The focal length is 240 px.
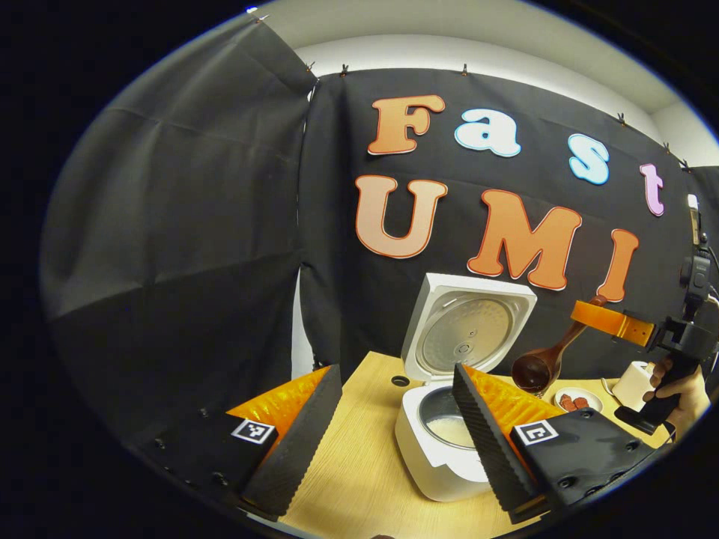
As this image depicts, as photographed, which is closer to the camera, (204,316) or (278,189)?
(204,316)

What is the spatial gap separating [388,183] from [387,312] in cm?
54.6

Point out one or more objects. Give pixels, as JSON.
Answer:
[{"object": "dark wooden spoon", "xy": [543, 364]}, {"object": "white rice cooker", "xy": [440, 468]}, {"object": "plate", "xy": [578, 400]}]

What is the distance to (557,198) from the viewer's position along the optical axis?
55.0cm

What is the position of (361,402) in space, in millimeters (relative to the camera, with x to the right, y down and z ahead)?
(-8, 405, 555)

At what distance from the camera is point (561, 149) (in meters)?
0.50

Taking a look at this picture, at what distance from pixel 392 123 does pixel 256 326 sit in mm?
966

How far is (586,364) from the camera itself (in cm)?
55.9

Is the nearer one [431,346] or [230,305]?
[431,346]

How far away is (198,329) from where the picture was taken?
51.6 cm

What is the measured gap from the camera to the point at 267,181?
2.323ft

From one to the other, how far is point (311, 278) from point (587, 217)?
1.10 meters

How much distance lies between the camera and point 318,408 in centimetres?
10.2

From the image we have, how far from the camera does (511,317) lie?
1.274 ft

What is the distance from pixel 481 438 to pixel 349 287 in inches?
36.47

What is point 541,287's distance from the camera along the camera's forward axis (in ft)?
2.04

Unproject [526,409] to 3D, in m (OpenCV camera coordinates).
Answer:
(0.071, 0.072, 0.070)

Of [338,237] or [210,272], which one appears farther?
[338,237]
